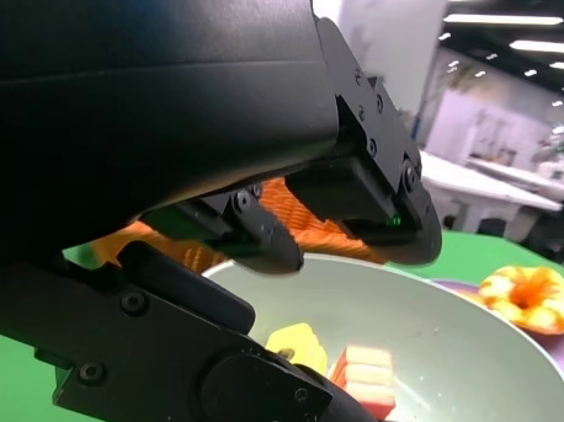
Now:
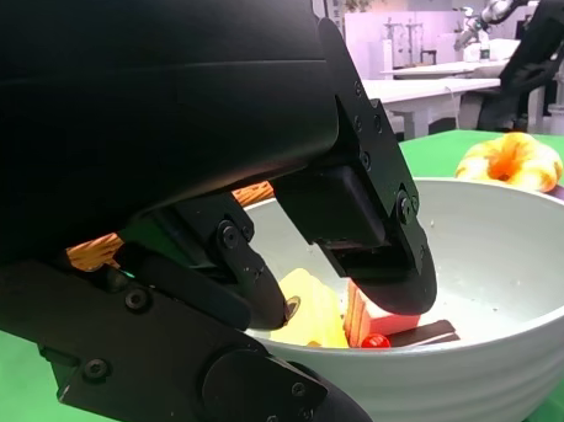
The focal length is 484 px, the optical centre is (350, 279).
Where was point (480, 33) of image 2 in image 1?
[559, 156]
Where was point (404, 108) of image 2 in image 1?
[463, 199]
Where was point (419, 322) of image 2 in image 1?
[387, 417]
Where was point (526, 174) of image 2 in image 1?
[543, 310]
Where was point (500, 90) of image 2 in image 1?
[558, 214]
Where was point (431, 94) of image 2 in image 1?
[492, 195]
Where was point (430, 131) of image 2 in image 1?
[479, 227]
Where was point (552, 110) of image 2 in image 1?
out of view
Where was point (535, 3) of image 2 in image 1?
out of view
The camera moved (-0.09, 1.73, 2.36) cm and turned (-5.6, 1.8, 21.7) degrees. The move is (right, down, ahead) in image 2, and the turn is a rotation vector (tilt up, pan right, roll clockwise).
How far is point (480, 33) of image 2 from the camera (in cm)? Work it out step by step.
Same point in image 1: (559, 156)
Lens distortion: small
With the camera's turn undone = (559, 156) rotated by (5.6, -1.8, -21.7) degrees = (479, 38)
Disparity in y = 38 - 33 = 5 px, too small to triangulate
Estimated depth: about 256.3 cm
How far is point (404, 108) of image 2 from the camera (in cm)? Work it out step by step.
Same point in image 1: (463, 199)
Lens distortion: small
With the camera's turn undone = (463, 199) rotated by (5.6, -1.8, -21.7) degrees = (403, 117)
Disparity in y = 117 - 108 = 9 px, too small to triangulate
Estimated depth: about 133.7 cm
